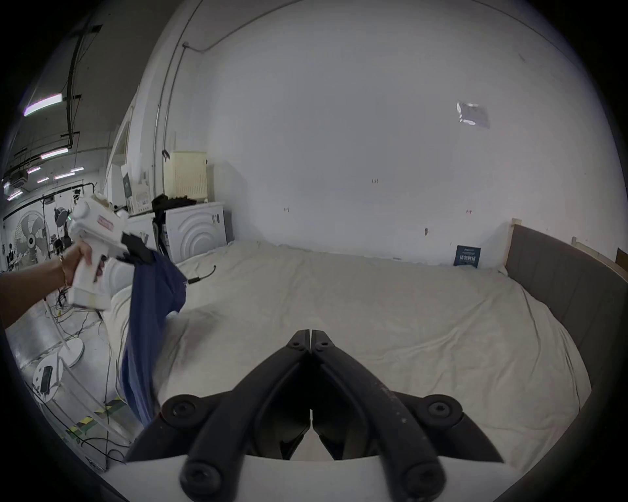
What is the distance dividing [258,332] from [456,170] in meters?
1.266

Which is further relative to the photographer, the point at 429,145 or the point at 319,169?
the point at 319,169

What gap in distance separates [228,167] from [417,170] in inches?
61.03

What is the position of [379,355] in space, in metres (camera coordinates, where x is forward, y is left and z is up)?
(0.389, -0.159, -0.252)

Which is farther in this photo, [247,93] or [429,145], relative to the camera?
[247,93]

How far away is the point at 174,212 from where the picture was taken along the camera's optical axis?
1045 millimetres

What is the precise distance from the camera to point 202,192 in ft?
4.871

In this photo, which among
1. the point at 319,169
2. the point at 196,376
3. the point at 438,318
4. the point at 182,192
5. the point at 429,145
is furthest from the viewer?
the point at 182,192

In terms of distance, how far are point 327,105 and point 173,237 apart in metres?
1.408

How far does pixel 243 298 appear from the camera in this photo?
0.641 meters

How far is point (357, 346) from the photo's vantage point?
42.4 centimetres

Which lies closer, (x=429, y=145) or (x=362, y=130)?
(x=429, y=145)

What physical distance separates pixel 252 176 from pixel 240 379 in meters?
1.457

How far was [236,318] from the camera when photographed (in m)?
0.529

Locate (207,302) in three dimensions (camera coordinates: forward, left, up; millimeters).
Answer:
(603, 396, -189)

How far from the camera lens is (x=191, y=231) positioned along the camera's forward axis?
1212 mm

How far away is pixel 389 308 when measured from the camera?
570mm

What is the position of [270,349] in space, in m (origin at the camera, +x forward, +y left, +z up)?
(0.417, 0.108, -0.245)

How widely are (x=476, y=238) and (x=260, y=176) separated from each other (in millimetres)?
1618

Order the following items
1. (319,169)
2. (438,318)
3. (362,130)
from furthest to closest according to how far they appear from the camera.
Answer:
(319,169) → (362,130) → (438,318)

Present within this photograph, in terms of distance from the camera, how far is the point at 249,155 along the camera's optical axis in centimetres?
137.2

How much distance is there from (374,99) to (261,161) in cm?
95.5

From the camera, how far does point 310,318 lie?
0.540m
